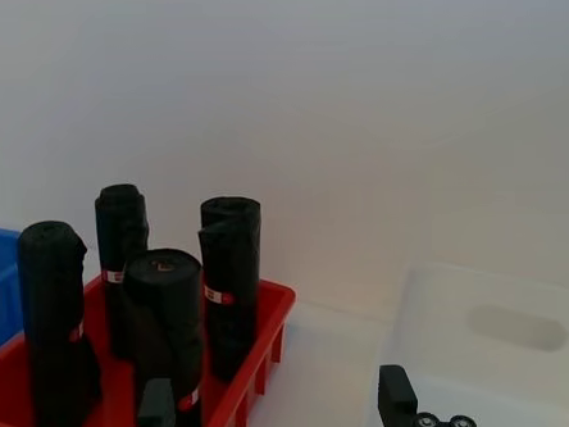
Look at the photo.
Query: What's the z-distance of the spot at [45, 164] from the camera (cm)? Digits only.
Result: 62.4
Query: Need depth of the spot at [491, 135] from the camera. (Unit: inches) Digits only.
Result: 18.1
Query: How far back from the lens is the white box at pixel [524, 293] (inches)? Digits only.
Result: 16.5
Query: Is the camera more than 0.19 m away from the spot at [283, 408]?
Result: Yes.
